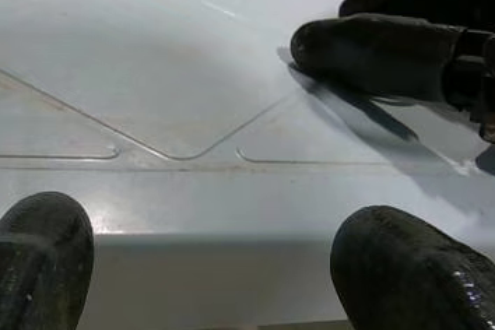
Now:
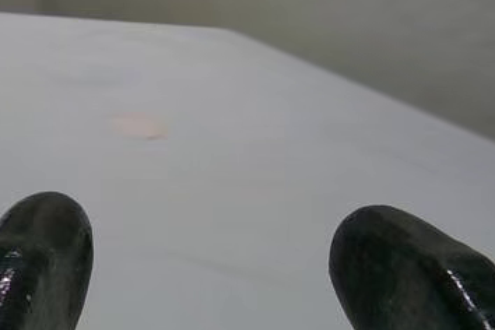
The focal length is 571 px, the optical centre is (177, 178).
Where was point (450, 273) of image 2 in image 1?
on the gripper
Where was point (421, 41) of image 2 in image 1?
out of view
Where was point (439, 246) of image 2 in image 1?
on the gripper
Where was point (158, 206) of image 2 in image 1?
out of view
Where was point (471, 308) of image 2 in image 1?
on the gripper
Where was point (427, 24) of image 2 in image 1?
out of view
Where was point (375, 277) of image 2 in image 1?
on the gripper
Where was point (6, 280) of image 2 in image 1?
on the gripper
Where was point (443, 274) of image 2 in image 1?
on the gripper
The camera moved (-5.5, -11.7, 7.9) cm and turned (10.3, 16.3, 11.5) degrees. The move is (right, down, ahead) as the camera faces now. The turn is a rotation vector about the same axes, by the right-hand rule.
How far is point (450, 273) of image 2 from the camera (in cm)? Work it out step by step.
Same point in image 1: it moves with the camera, so can't triangulate
Estimated depth ≈ 7.2 cm
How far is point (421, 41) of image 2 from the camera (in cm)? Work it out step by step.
Same point in image 1: out of view, so can't triangulate
Estimated depth ≈ 83.9 cm
